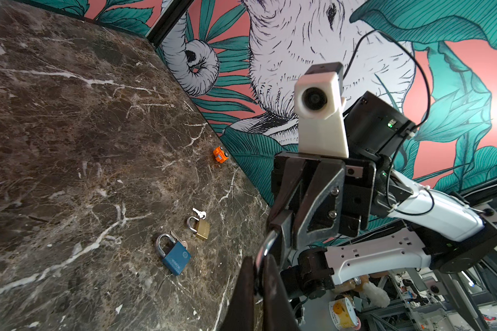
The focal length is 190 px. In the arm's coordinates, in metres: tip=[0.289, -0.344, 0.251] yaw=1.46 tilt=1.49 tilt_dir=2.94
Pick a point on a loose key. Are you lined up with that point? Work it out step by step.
Loose key: at (200, 212)
Where the gripper would land if lowered vertically: below the picture
Error right in the picture ≈ 0.084 m
Error up in the picture ≈ 0.224 m
Picture right, in the arm's axes = (cos(yaw), sin(yaw)) = (cos(1.46), sin(1.46)) = (0.111, 0.994)
Picture up, in the arm's axes = (-sin(yaw), cos(yaw)) = (-0.994, 0.111)
Move = error right × picture right + error up × picture up = 0.084 × (0.111, 0.994) + 0.224 × (-0.994, 0.111) = (-0.213, 0.108) m
Target = tip + move = (0.289, -0.344) + (-0.213, 0.108) = (0.076, -0.236) m
Length of the move = √((-0.213)² + 0.108²) = 0.239 m
Lined up (within 0.02 m)? 0.239 ≥ 0.02, so no
